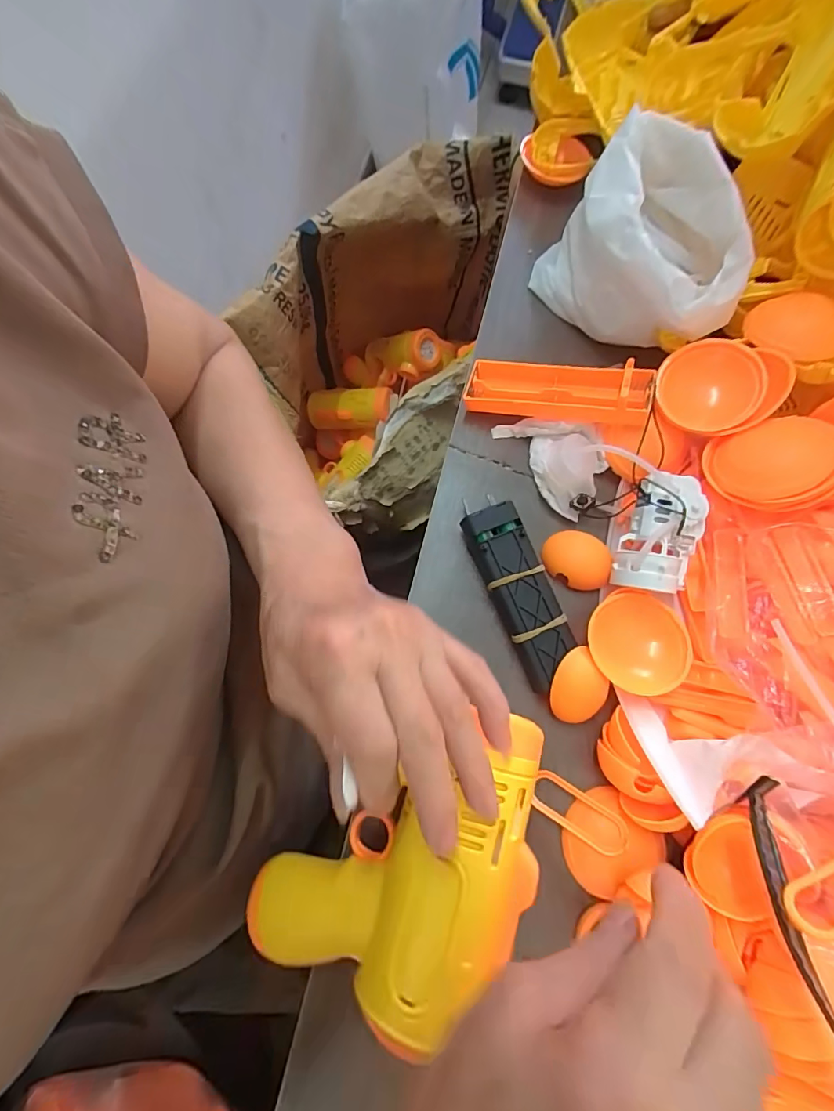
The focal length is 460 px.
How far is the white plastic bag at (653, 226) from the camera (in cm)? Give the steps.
Edges: (708, 132), (587, 336)
True size ≈ 15.4 cm
Size in the image = sqrt((708 - 587)^2 + (336 - 132)^2) = 237 px
Distance = focal length * true size / size in the image = 460 * 15.4 / 237 = 29.9 cm
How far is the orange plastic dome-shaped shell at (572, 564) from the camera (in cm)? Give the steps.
Edges: (541, 559), (611, 559)
True size ≈ 4.3 cm
Size in the image = 611 - 541 = 70 px
Distance = focal length * true size / size in the image = 460 * 4.3 / 70 = 28.3 cm
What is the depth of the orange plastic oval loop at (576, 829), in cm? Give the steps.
Edges: (536, 778), (626, 839)
True size ≈ 5.8 cm
Size in the image = sqrt((626 - 536)^2 + (839 - 778)^2) = 109 px
Distance = focal length * true size / size in the image = 460 * 5.8 / 109 = 24.5 cm
